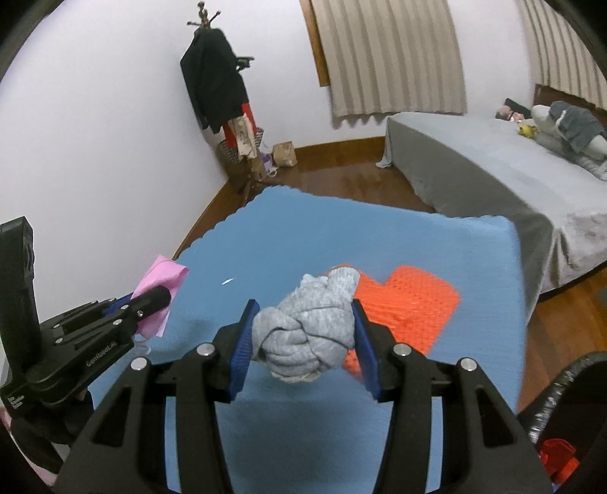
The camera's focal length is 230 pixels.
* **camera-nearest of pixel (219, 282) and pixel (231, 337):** pixel (231, 337)
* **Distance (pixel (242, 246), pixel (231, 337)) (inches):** 14.0
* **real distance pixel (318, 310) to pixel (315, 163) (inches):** 92.7
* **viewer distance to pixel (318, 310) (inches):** 4.2
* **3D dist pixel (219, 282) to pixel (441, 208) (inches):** 47.3
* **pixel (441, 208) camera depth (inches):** 44.0
